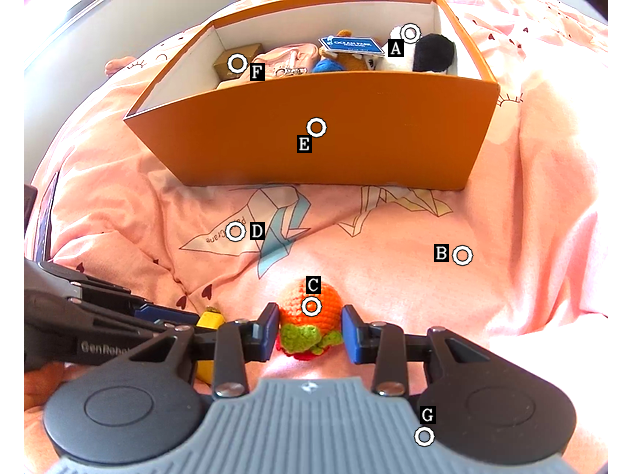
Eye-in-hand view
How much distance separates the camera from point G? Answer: About 40 millimeters.
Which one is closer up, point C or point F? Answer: Point C.
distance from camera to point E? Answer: About 178 millimeters.
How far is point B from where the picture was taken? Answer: About 186 millimeters.
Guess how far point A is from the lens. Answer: About 208 millimeters.
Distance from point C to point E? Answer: About 120 millimeters.
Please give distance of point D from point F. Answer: About 229 millimeters.
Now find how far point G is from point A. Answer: About 319 millimeters.
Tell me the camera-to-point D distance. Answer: About 246 millimeters.
